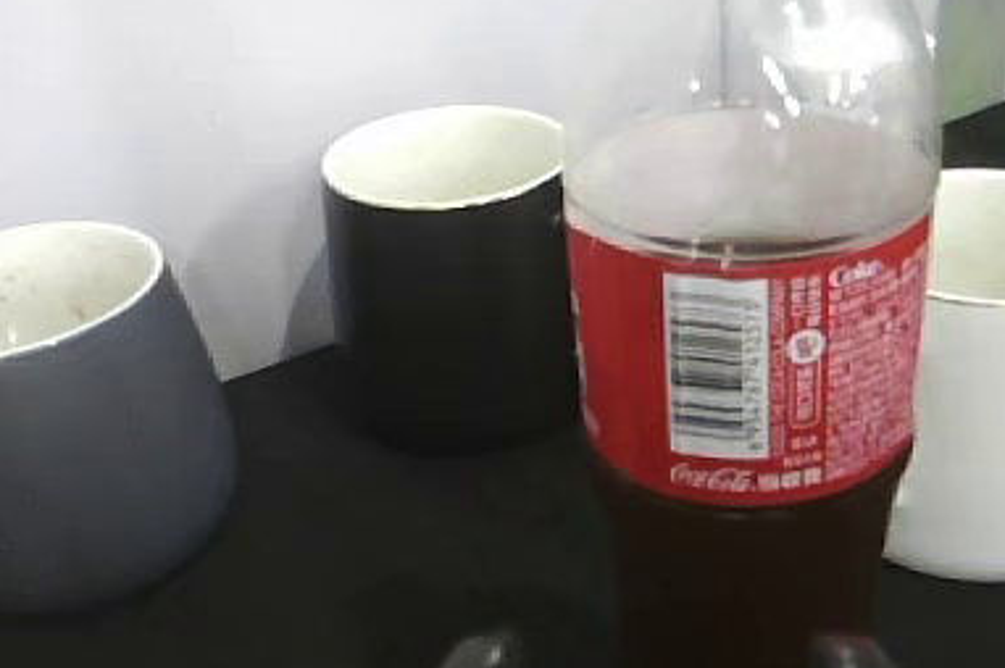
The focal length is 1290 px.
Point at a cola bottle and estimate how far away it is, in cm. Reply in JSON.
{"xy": [748, 122], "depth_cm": 18.4}
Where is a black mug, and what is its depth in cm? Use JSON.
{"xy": [451, 282], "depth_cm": 38.4}
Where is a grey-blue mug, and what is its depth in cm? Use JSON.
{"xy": [40, 398], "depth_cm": 31.9}
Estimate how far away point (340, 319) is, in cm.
41.6
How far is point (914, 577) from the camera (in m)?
0.35
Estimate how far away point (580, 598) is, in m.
0.35
